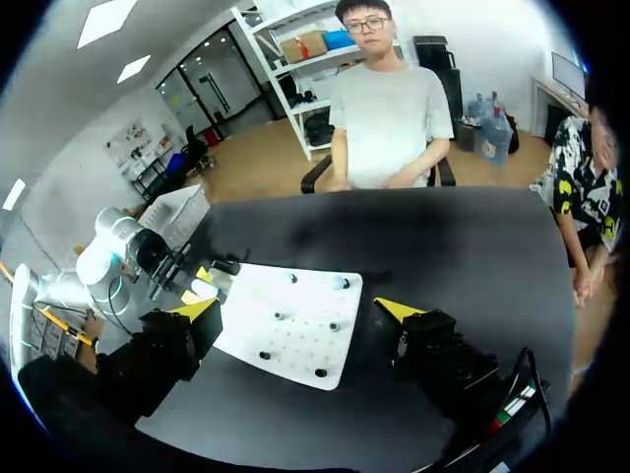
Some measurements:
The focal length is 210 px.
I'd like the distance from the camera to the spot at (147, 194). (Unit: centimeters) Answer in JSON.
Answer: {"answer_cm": 313.7}
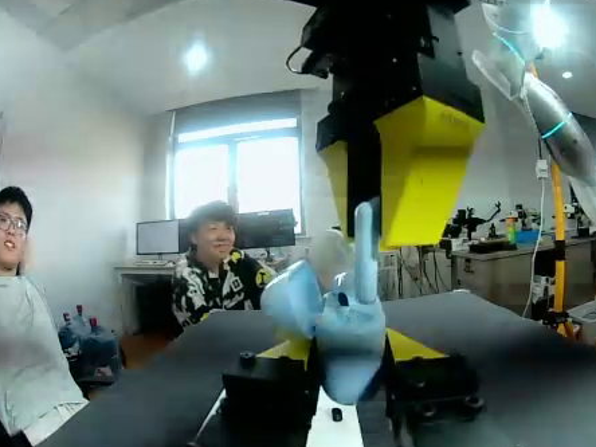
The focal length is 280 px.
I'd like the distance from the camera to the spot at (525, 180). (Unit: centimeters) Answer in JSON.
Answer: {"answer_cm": 231.5}
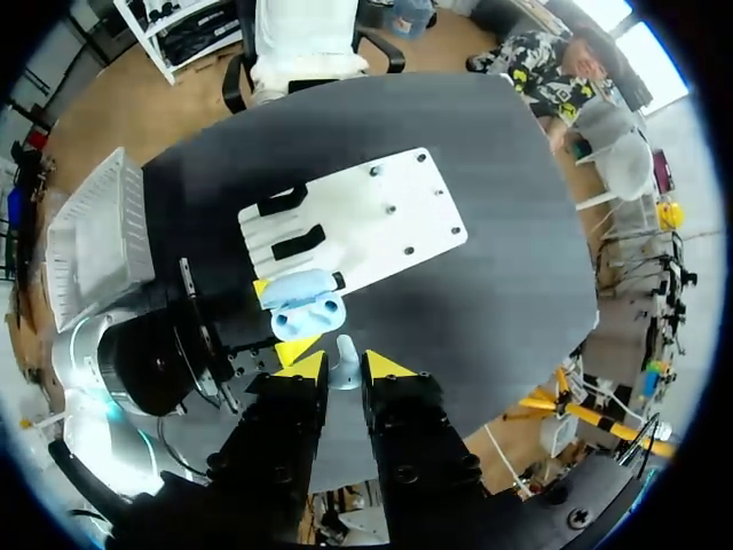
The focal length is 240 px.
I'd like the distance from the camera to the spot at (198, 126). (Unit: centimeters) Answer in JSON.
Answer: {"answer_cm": 106.0}
